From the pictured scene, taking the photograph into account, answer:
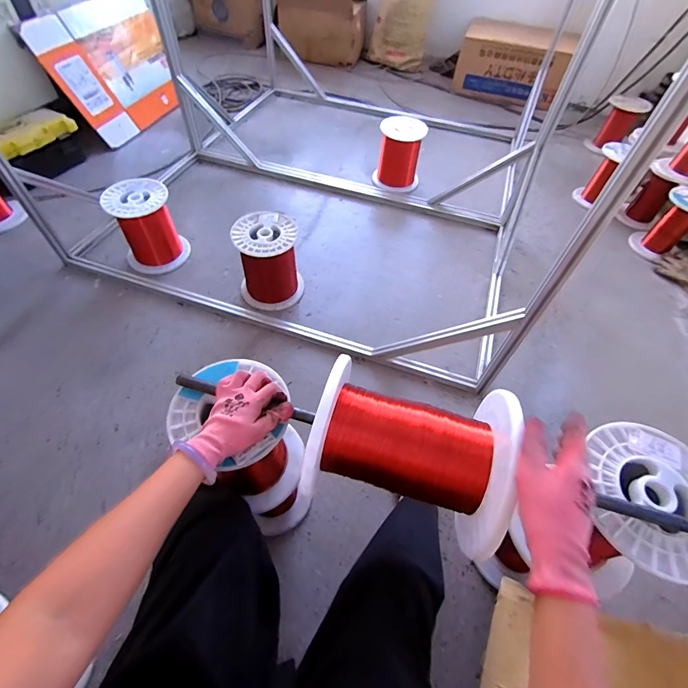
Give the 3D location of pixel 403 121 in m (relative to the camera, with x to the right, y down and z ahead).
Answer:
(0.241, -0.899, 1.499)

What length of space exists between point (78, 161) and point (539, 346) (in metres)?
2.02

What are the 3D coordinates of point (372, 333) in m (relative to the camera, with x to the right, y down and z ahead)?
(0.093, -0.033, 1.205)

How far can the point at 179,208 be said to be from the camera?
1526 mm

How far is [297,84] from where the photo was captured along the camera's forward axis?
6.889 feet

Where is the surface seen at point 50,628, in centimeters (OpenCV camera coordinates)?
(-22.2, 21.5, 28.0)

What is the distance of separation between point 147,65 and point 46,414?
176.0 centimetres

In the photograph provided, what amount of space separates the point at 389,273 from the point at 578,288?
2.455ft

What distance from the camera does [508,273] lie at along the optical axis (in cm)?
136.9

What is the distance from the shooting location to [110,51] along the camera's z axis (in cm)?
170.0

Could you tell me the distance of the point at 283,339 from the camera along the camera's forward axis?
114.1 centimetres

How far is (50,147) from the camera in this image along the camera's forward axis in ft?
4.98

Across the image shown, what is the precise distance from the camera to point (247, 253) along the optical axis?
106.5cm

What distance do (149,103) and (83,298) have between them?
46.97 inches

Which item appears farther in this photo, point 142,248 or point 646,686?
point 142,248

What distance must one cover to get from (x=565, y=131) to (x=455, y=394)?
1.87m

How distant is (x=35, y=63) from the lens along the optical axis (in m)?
1.54

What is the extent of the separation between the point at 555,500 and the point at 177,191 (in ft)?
5.62

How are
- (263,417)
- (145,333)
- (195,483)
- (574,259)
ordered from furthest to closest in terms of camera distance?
1. (145,333)
2. (574,259)
3. (263,417)
4. (195,483)

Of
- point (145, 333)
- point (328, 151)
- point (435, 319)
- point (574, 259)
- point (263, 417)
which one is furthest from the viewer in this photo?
point (328, 151)

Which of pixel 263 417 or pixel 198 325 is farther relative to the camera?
pixel 198 325

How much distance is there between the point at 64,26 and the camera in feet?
4.95
